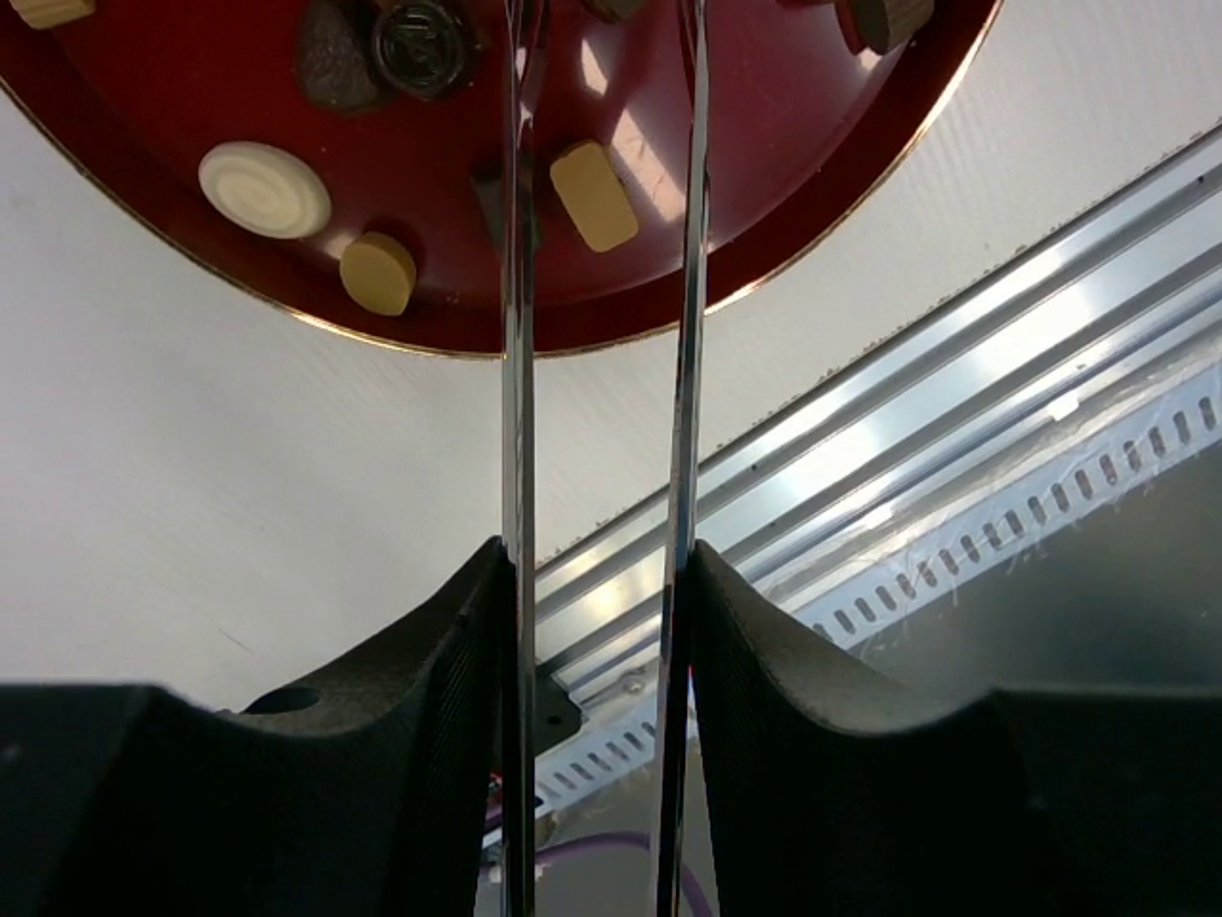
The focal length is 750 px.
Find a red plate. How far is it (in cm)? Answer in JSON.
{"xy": [138, 86], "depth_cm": 22.2}
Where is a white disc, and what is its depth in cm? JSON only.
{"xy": [256, 182], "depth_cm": 22.7}
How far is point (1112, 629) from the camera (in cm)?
37.3
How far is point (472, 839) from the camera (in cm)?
9.8
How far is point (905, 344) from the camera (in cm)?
29.0
